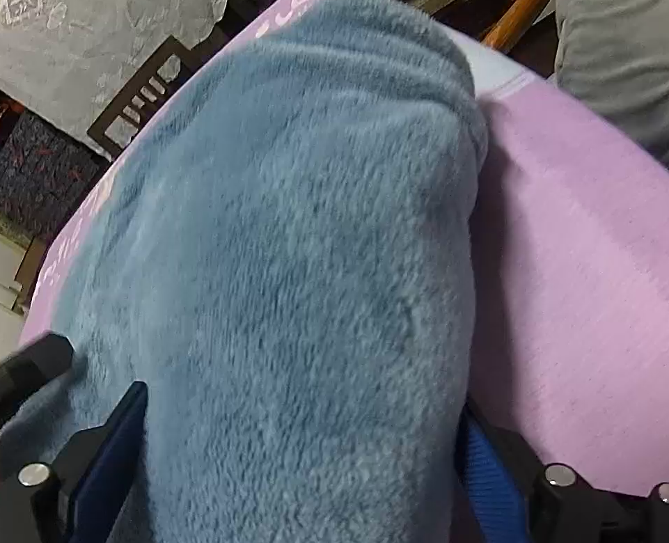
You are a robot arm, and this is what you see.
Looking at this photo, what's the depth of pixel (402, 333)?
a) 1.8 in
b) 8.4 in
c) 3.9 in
c
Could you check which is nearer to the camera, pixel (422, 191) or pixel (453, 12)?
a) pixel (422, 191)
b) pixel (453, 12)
a
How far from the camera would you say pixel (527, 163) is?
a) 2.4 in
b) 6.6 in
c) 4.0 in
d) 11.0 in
b
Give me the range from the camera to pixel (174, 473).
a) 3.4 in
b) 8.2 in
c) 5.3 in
a
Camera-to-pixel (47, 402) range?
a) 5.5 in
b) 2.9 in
a
